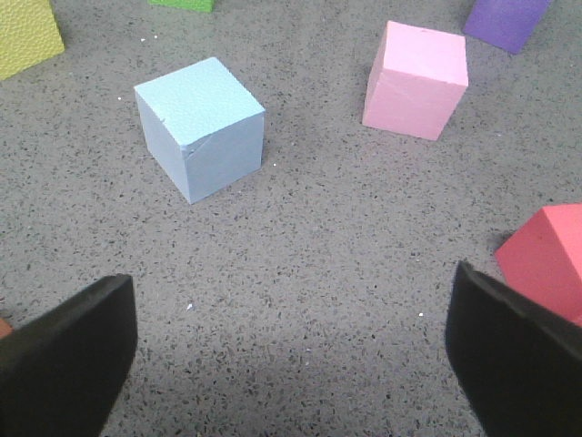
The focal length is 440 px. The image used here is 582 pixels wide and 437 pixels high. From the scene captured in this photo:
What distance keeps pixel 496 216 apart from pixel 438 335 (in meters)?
0.110

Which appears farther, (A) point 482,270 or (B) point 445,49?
(B) point 445,49

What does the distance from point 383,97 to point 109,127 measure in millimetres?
208

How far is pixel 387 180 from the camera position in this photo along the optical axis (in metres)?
0.338

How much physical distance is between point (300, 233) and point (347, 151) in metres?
0.086

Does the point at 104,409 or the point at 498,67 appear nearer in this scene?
the point at 104,409

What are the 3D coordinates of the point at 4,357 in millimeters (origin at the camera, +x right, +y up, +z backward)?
(-41, -23, -64)

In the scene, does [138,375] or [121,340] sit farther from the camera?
[138,375]

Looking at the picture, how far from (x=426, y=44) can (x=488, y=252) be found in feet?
0.529

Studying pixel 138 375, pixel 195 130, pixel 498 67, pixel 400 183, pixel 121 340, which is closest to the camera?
pixel 121 340

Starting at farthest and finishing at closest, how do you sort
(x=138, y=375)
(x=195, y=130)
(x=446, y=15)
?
(x=446, y=15) > (x=195, y=130) > (x=138, y=375)

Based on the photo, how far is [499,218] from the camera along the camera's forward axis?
0.330 metres

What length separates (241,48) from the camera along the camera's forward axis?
40.7cm

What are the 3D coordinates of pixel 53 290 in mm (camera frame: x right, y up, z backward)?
(-139, -54, -262)

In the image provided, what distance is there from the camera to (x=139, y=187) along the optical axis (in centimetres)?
31.0

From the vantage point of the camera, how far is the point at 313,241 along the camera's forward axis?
30.0 centimetres

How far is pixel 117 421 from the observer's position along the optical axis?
22.8 cm

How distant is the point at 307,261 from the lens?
0.956 feet

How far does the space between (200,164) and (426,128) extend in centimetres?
18.6

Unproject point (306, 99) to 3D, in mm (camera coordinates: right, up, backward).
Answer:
(12, 84, -379)

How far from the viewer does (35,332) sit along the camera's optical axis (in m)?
0.070

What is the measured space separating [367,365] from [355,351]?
0.033 ft

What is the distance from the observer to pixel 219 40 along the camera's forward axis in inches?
16.12
